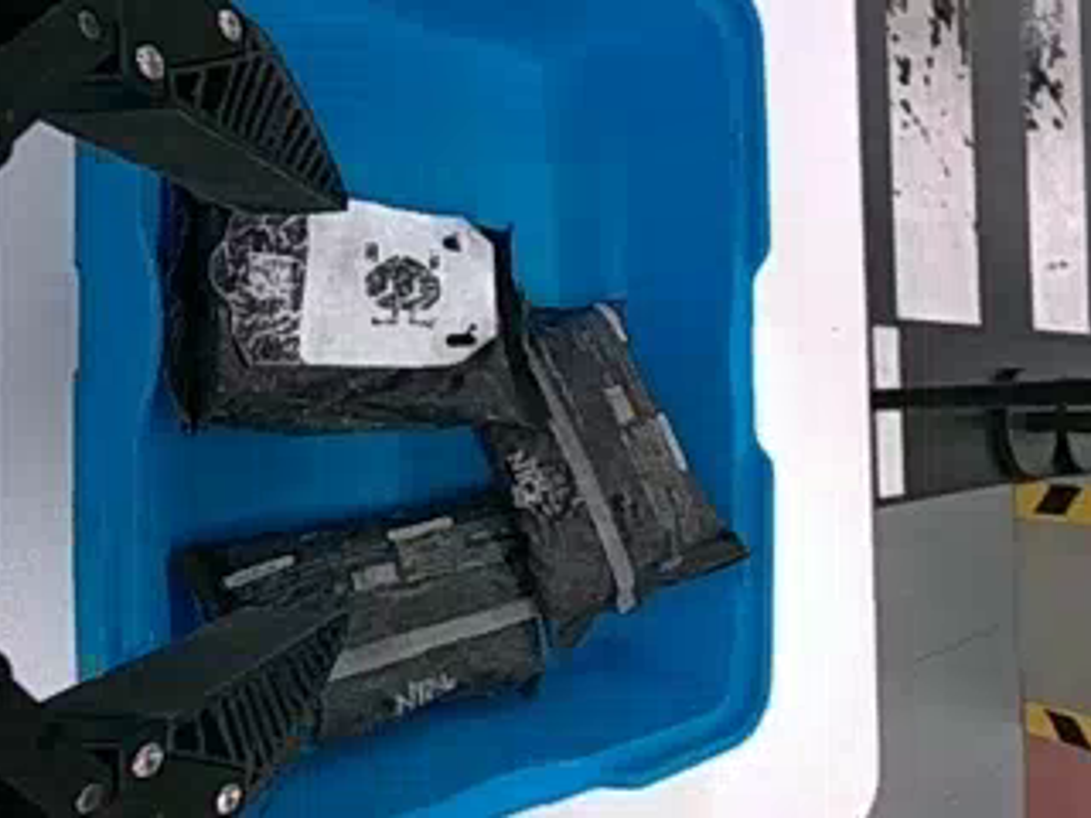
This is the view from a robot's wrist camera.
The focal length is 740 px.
[INFO] larger camera distance the dark packet near <342, 315> or the blue bin near <557, 117>: blue bin
[INFO] width of the white label near <400, 301> (centimeters): 6.3
[INFO] camera depth of the white label near <400, 301> (centimeters): 25.2
